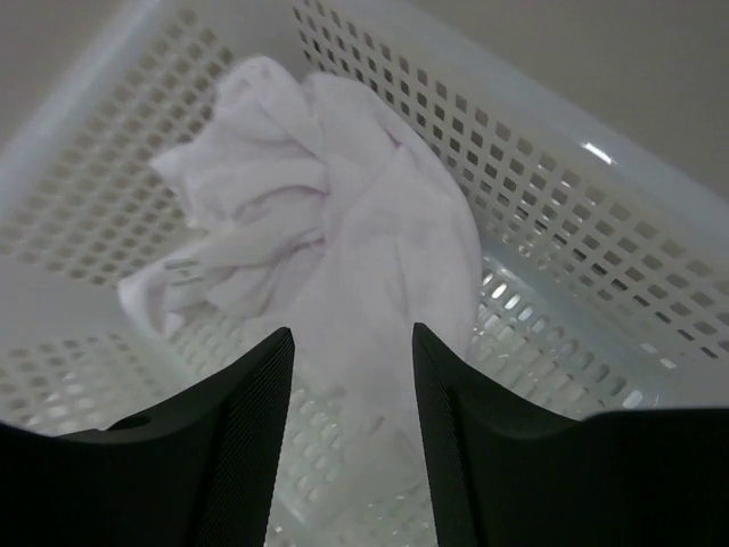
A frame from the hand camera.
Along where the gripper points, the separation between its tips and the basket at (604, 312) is 4.4 centimeters.
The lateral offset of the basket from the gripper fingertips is 12.0 centimeters to the right.
